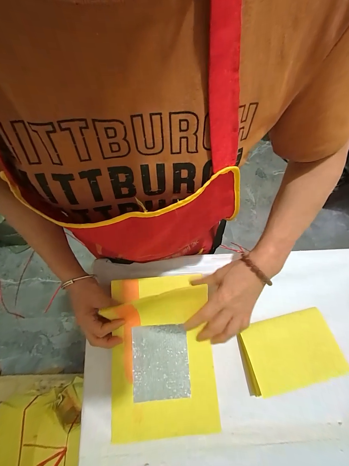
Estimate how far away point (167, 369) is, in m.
0.305
